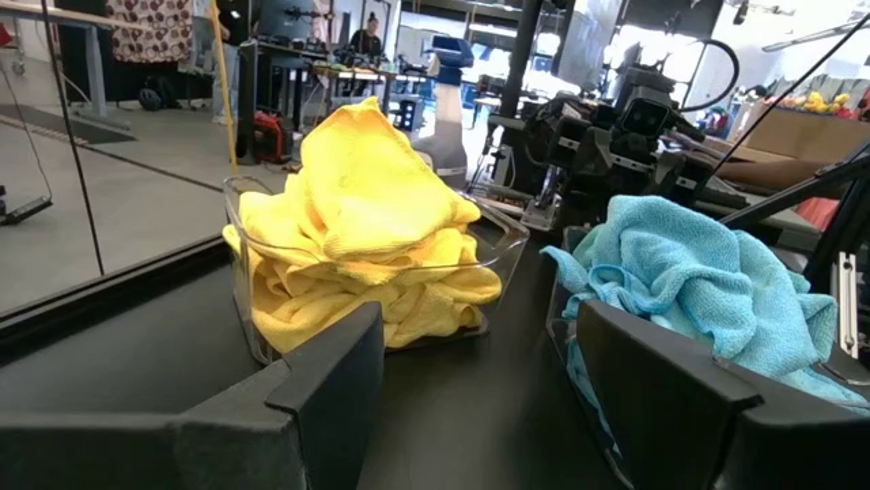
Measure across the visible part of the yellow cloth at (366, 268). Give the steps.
True size ≈ 19.1 cm
Endpoints: (323, 122), (390, 347)
Apparent size = √((390 − 323)² + (347 − 122)²) = 235 px
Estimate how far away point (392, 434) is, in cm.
28.8
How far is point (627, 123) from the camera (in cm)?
53.4
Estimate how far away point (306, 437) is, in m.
0.063
